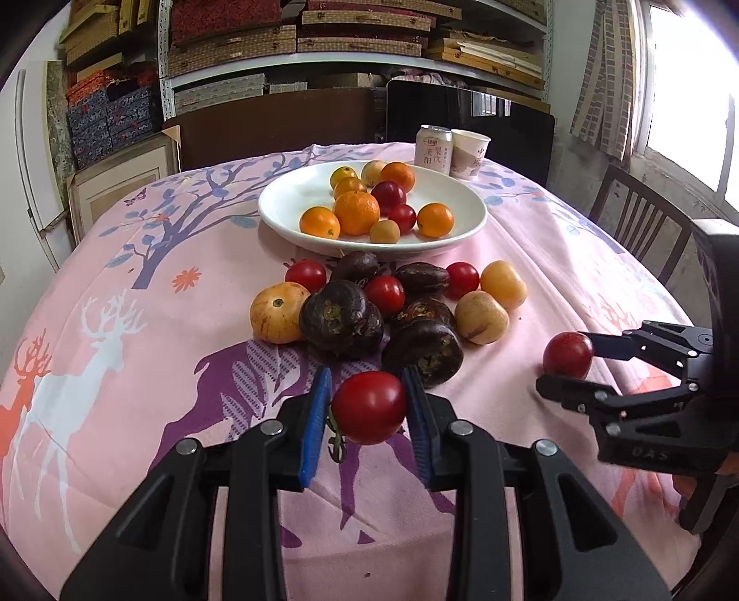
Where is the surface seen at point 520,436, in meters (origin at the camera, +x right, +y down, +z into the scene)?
(0.093, 0.079, 0.138)

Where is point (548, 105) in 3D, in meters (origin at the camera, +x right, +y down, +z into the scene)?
(1.026, -1.116, 1.050)

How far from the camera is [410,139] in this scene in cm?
103.6

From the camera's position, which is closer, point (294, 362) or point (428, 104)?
point (294, 362)

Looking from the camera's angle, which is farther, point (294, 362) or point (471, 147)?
point (471, 147)

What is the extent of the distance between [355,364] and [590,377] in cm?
17.9

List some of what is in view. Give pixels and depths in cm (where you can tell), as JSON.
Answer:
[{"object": "white plate", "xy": [287, 208], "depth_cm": 30.5}, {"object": "paper cup", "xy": [469, 155], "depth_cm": 42.0}, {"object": "red cherry tomato", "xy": [370, 407], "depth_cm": 9.5}, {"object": "wooden chair", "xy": [642, 222]}, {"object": "drink can", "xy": [433, 146], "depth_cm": 40.6}]

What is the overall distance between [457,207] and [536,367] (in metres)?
0.224

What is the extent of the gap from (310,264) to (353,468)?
14.5 cm

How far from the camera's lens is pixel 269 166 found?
1.536ft

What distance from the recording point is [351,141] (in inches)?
41.95

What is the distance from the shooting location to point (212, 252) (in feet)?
0.862

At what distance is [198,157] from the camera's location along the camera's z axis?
907 millimetres

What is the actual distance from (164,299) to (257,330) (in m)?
0.121

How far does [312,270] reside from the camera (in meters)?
0.208

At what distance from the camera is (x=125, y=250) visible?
272mm

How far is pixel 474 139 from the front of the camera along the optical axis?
39.5 cm

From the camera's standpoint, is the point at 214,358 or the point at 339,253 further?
the point at 339,253
